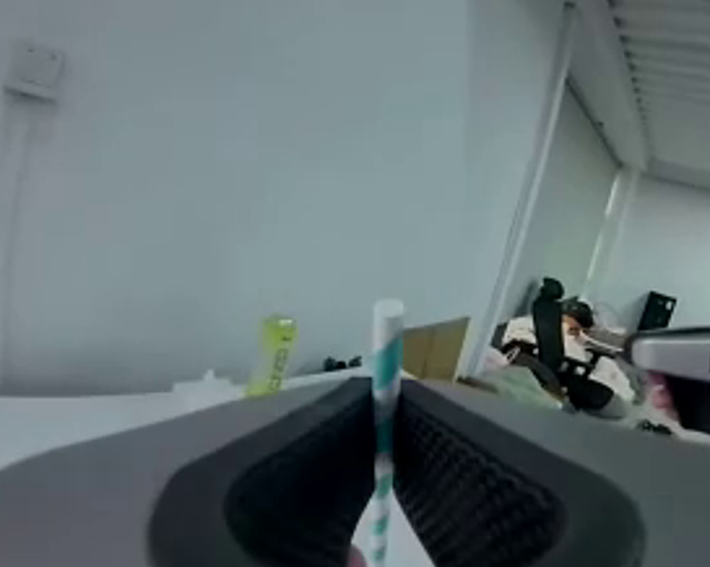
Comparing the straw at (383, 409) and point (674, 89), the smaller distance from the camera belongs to the straw at (383, 409).
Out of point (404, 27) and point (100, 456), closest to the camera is point (100, 456).
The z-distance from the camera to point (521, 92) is 154.1 cm.
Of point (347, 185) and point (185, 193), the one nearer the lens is point (185, 193).
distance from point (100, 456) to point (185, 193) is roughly 70.5 cm
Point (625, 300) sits 530.3 cm from the camera.
